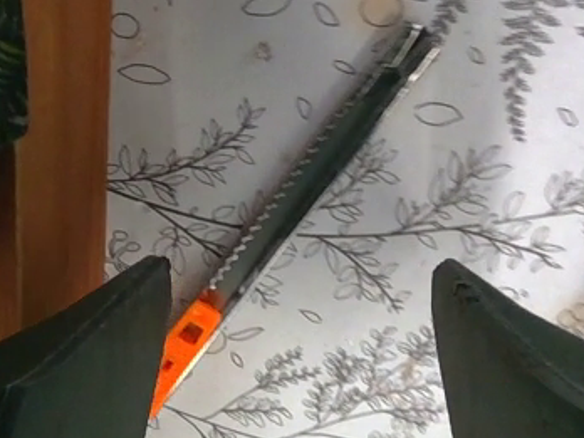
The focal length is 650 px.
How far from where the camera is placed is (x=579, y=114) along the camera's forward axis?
145 mm

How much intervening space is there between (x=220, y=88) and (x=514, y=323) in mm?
82

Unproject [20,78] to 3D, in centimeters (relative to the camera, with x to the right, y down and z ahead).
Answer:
(-3.5, -1.8, 8.5)

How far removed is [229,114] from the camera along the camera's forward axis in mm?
149

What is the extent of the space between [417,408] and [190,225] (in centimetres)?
7.9

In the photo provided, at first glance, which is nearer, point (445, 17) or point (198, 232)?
point (445, 17)

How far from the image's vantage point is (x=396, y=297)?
6.50 inches

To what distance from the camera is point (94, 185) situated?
0.15 metres

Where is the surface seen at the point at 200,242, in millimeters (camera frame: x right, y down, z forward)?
(-22, 6, 162)

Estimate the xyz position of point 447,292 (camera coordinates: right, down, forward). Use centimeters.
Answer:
(3.3, 1.6, 13.8)

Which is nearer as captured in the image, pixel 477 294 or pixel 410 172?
pixel 477 294

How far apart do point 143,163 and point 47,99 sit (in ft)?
0.14

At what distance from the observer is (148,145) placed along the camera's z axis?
0.15m

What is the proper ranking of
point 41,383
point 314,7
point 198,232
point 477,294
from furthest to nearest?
point 198,232 → point 314,7 → point 477,294 → point 41,383

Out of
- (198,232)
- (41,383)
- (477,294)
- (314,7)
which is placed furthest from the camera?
(198,232)

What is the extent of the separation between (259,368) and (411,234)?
0.180 feet

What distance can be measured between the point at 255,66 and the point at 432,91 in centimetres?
4.0

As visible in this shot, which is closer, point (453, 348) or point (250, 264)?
point (453, 348)

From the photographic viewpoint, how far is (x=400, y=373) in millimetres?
174

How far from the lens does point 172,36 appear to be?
14.2cm

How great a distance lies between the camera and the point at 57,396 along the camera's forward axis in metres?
0.09

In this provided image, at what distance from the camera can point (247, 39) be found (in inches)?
5.59

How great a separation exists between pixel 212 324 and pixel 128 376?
0.04 metres
